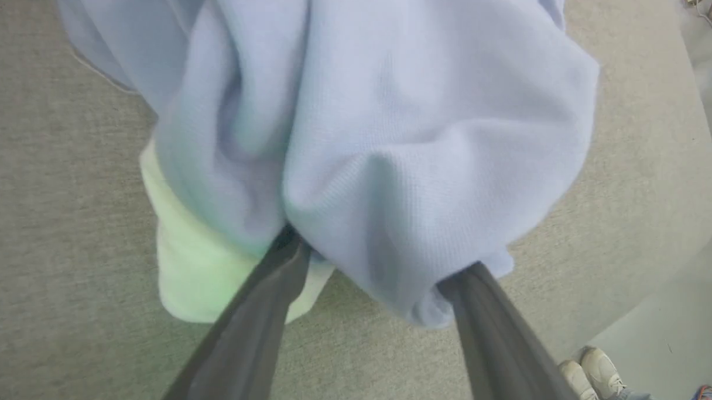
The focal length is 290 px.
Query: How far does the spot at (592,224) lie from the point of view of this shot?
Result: About 8.2 inches.
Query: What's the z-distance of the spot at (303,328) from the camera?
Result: About 5.0 inches.
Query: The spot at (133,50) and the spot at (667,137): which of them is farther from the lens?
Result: The spot at (667,137).
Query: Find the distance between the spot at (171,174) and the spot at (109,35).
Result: About 2.3 inches.
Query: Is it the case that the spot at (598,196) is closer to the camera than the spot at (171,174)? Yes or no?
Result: No.
